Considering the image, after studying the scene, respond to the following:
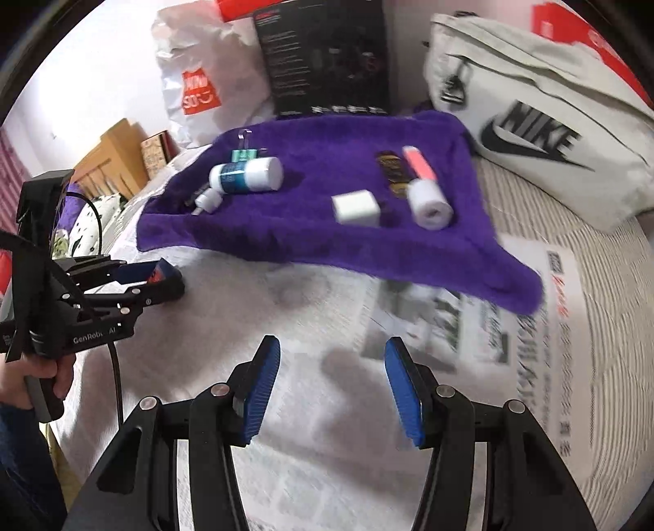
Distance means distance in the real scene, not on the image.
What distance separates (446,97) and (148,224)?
371 millimetres

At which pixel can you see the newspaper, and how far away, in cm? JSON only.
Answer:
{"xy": [311, 409], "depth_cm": 13.0}

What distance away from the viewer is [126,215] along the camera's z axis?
32.1 cm

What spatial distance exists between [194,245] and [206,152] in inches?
6.52

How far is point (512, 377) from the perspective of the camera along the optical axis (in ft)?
0.387

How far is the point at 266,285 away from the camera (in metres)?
0.187

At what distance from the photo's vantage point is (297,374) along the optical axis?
5.68 inches

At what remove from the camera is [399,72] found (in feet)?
1.077

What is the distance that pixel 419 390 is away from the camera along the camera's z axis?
0.252 feet

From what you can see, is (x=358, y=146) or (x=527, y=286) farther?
(x=358, y=146)

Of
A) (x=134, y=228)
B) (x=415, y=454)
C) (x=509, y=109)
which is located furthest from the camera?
(x=134, y=228)

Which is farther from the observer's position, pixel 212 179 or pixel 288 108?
pixel 288 108

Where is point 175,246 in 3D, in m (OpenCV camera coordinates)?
(-0.171, -0.034, 0.237)

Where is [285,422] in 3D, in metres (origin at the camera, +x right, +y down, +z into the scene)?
(-0.027, 0.083, 0.126)

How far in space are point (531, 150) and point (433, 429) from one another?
0.291m

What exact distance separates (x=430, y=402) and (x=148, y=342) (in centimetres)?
21.2

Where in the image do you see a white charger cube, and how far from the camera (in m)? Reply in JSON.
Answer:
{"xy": [354, 207], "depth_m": 0.178}

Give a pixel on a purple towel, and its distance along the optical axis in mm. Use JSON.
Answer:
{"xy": [323, 241], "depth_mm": 166}

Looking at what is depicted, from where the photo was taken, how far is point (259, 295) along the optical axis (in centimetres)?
18.3

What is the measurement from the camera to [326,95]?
1.109ft
